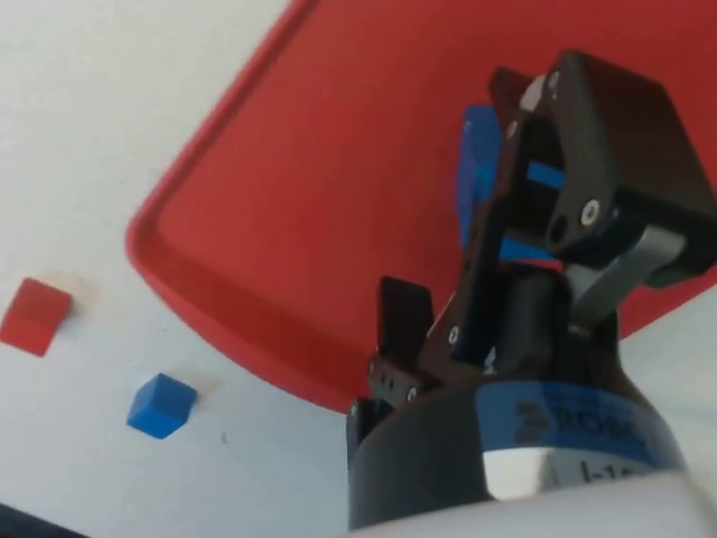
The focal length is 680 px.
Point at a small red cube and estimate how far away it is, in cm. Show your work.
Position in the image: (38, 308)
Edge pixels: (19, 348), (50, 285)
Size in the image = √((50 - 19)² + (348 - 285)²) = 70 px
True size ≈ 4.0 cm
Distance = focal length × true size / size in the image = 680 × 4.0 / 70 = 38.9 cm
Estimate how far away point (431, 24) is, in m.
0.284
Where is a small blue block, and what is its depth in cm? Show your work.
Position in the image: (163, 402)
Edge pixels: (149, 433), (174, 380)
Size in the image = √((174 - 149)² + (433 - 380)²) = 59 px
True size ≈ 3.9 cm
Distance = focal length × true size / size in the image = 680 × 3.9 / 59 = 44.9 cm
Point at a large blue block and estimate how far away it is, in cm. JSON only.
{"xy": [482, 142], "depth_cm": 28.8}
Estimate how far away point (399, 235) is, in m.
0.365
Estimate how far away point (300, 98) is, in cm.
31.0
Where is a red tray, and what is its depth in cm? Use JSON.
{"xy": [309, 191], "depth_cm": 34.6}
